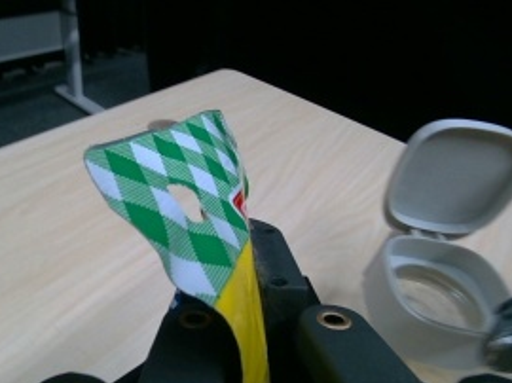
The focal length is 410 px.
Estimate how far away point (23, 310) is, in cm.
31.5
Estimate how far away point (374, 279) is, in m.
0.263
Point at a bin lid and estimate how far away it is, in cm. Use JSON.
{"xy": [469, 160], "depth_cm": 24.9}
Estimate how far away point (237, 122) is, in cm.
58.0
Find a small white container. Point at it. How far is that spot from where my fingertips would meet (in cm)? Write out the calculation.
Where the fingertips would meet: pixel (240, 251), depth: about 11.2 cm
Small white container: pixel (435, 289), depth: about 28.3 cm
Forward = object depth - fingertip depth = 28.3 - 11.2 = 17.1 cm
Right of the fingertips: about 15.2 cm
Down from the fingertips: about 3.7 cm
Distance = sqrt(forward^2 + right^2 + down^2) = sqrt(17.1^2 + 15.2^2 + 3.7^2) = 23.2 cm
